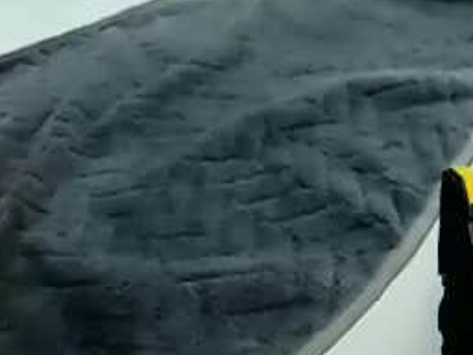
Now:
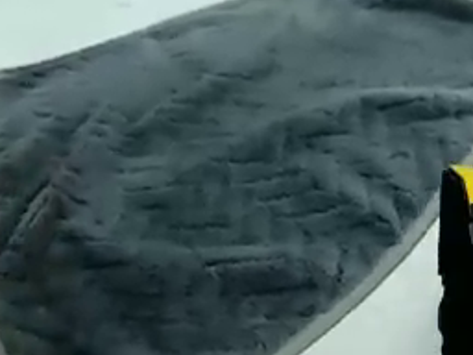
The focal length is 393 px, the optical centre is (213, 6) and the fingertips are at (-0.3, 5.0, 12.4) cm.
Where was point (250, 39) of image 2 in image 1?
[217, 26]
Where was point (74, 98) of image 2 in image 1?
[36, 95]
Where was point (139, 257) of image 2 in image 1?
[107, 275]
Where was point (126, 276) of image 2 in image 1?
[92, 296]
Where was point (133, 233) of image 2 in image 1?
[100, 246]
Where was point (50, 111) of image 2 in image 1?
[9, 111]
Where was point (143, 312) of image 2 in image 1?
[112, 338]
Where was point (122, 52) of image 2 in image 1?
[84, 44]
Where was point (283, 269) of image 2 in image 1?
[272, 283]
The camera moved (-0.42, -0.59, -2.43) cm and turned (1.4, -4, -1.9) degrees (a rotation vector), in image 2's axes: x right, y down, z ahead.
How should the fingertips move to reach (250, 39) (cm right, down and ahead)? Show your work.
Match in image 1: (217, 26)
Lens distortion: small
Corrected for the turn = (217, 26) rotated by (-1.4, 4, 1.9) degrees = (244, 36)
Parallax in x = 244 − 250 = -6 px, too small to triangulate
Depth by eye ≈ 34.6 cm
Right of the camera = (x − centre x) × depth ÷ focal length = (250 − 213) × 34.6 ÷ 393 = 3.3 cm
Down from the camera = (y − centre y) × depth ÷ focal length = (39 − 6) × 34.6 ÷ 393 = 2.9 cm
From the fingertips = (right, down, depth) − fingertips = (3.3, 2.9, 34.6) − (-0.3, 5.0, 12.4) = (3.6, -2.1, 22.2) cm
Between the fingers? no
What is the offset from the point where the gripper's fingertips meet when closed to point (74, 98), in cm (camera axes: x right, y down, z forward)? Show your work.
Match in image 1: (36, 95)
Lens distortion: too large to triangulate
Depth by eye ≈ 29.4 cm
Right of the camera ≈ -11.1 cm
Down from the camera ≈ 7.4 cm
From the fingertips = (right, down, depth) − fingertips = (-11.1, 7.4, 29.4) − (-0.3, 5.0, 12.4) = (-10.8, 2.4, 17.0) cm
Between the fingers? no
